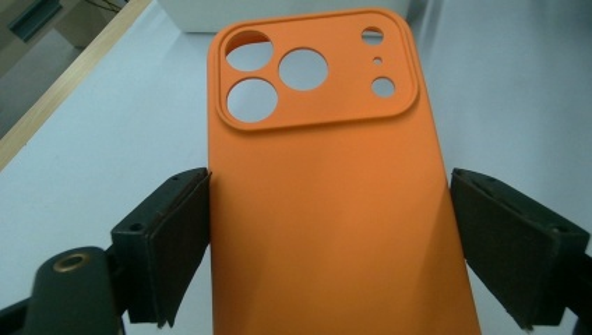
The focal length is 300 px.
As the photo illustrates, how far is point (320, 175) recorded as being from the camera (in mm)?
87

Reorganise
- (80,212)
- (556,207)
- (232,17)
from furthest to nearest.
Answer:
1. (232,17)
2. (80,212)
3. (556,207)

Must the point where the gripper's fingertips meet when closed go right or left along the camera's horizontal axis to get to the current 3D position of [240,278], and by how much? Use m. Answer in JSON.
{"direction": "left", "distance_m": 0.024}

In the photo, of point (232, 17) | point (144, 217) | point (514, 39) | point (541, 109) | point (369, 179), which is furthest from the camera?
point (232, 17)

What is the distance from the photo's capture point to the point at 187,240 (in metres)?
0.07

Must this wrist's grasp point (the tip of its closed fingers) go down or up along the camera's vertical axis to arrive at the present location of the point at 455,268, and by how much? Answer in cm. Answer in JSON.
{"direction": "down", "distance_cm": 1.9}

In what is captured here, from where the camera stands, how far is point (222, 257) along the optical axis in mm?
83

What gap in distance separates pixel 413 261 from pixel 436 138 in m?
0.04

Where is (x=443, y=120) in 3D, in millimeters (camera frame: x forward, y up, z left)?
(219, 34, -107)

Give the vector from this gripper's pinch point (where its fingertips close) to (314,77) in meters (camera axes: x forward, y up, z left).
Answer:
(0.161, 0.089, -0.007)

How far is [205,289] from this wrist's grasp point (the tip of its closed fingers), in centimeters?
13.5

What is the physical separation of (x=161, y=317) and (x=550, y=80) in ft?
0.90

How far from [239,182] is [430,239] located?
5.5cm

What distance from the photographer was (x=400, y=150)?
0.09 meters

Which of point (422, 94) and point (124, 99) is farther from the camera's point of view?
point (124, 99)

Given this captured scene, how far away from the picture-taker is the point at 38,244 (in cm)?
25.9

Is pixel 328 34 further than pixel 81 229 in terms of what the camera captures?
No

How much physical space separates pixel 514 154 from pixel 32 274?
0.37m

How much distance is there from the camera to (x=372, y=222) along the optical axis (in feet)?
0.27

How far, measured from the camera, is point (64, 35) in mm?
1661

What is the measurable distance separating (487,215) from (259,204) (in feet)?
0.19

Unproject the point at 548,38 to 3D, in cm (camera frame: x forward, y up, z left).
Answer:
(23.2, 10.0, -19.4)

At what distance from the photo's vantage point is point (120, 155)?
0.29 meters

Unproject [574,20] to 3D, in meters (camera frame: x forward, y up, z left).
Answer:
(0.234, 0.114, -0.215)

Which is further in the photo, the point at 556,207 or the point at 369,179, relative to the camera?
the point at 556,207

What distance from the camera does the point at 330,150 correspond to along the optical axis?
0.09 metres

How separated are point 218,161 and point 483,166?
17.8 cm
